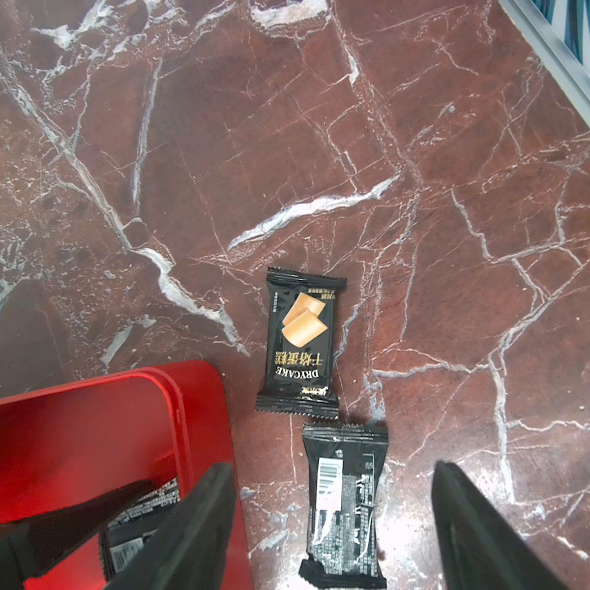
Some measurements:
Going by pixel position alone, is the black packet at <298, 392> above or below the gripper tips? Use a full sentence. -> The black packet at <298, 392> appears above the gripper tips in the photo.
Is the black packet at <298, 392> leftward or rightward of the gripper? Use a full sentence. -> For alignment with the black packet at <298, 392>, the direction of travel is left.
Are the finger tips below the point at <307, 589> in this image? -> No.
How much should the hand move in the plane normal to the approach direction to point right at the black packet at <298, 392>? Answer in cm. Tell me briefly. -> Shift 2 centimetres left and 6 centimetres down.
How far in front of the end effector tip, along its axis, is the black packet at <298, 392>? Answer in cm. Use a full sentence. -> Ignoring sideways offset, the black packet at <298, 392> is ahead of the fingertips along the tool axis by 10 centimetres.
